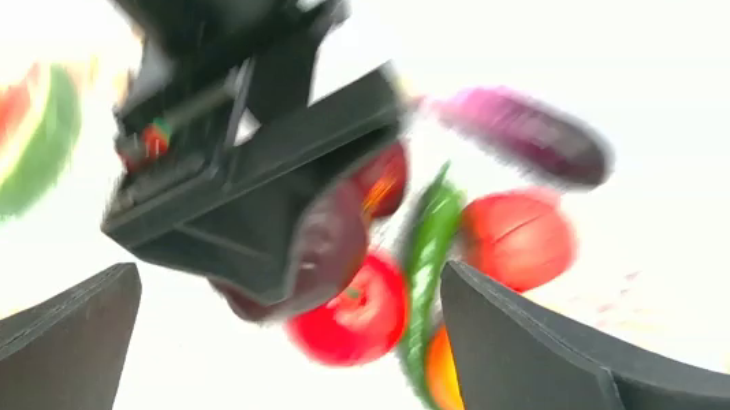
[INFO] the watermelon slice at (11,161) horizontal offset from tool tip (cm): left 18
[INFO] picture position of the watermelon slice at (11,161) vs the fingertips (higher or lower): higher
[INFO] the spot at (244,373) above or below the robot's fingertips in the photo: below
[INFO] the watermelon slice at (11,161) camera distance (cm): 34
